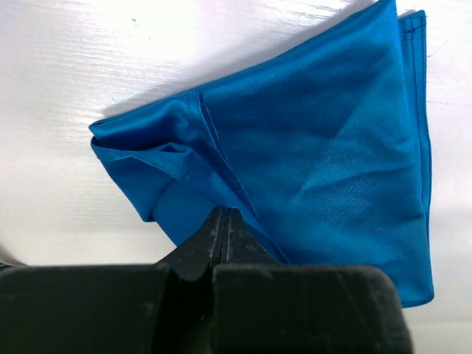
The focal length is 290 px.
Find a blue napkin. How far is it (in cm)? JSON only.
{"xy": [308, 140], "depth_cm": 17.5}
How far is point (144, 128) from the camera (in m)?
0.156
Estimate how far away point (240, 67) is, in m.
0.153
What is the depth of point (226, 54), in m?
0.149
